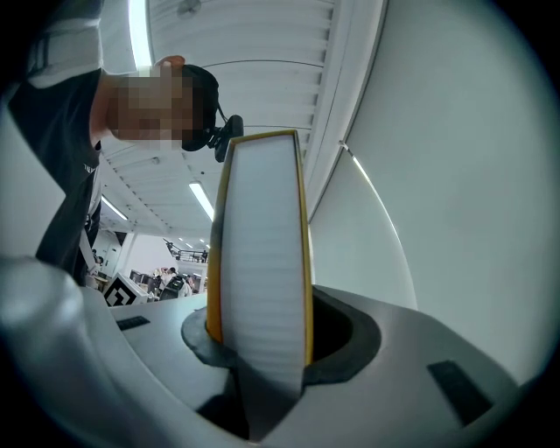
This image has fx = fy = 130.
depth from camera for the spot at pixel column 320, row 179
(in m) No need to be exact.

Maybe 1.7 m.

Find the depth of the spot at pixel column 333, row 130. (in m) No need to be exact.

Estimated at 1.2 m.

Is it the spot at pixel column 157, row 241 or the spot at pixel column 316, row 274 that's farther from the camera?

The spot at pixel column 157, row 241 is the more distant one.

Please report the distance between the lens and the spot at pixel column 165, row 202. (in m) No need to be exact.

About 2.4 m.

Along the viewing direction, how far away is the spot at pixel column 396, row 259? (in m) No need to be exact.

0.7 m, roughly.

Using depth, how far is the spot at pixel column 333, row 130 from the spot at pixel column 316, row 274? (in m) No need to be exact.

Roughly 2.1 m in a straight line.

